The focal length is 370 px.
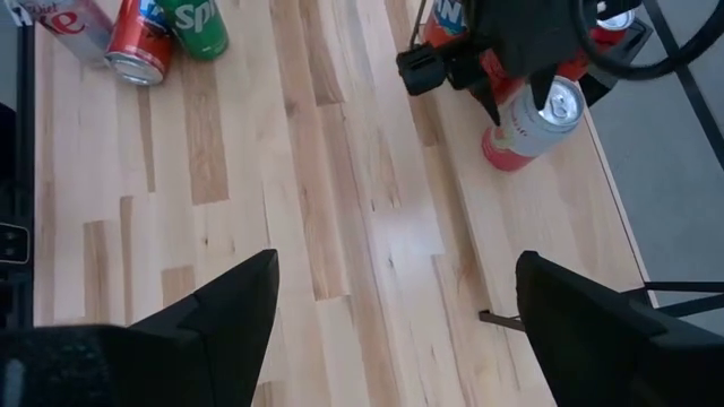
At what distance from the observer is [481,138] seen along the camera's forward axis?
1.552ft

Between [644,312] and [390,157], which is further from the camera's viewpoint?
[390,157]

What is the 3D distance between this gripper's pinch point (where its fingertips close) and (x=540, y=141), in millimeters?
337

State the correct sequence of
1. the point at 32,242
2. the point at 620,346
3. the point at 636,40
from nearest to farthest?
the point at 620,346, the point at 32,242, the point at 636,40

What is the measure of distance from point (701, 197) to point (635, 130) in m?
0.345

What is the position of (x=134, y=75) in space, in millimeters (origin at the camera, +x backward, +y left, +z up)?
(-469, 300, 168)

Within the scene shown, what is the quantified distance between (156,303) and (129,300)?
3.2 cm

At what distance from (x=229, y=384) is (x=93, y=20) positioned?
0.534 metres

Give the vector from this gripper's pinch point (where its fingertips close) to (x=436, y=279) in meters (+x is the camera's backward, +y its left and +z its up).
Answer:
(-0.357, -0.079, -0.077)

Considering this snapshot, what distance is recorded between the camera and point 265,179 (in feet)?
1.574

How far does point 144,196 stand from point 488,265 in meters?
0.434

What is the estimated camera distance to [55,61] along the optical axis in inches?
19.49

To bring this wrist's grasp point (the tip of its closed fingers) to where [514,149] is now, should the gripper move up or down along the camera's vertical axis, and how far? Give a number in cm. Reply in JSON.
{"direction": "up", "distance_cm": 8.1}

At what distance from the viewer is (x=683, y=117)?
4.827ft

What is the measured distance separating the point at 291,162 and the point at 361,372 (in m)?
0.278

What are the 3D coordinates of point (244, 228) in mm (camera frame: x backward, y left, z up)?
(-461, 153, -31)

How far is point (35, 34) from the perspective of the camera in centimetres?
50.0

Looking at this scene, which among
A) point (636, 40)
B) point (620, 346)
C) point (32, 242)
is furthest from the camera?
point (636, 40)

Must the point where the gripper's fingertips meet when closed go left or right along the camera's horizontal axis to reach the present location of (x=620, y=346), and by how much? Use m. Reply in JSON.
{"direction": "right", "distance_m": 0.036}

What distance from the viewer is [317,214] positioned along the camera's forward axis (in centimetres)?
47.4

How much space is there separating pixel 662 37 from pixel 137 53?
6.557 ft

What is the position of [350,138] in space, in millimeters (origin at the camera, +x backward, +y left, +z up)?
(-504, 22, 91)

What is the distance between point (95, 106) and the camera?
1.589 feet

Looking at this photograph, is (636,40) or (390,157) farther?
(636,40)

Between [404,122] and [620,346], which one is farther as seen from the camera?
[404,122]

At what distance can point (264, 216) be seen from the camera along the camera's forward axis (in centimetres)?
46.7

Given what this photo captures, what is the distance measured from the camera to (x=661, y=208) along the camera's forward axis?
53.25 inches
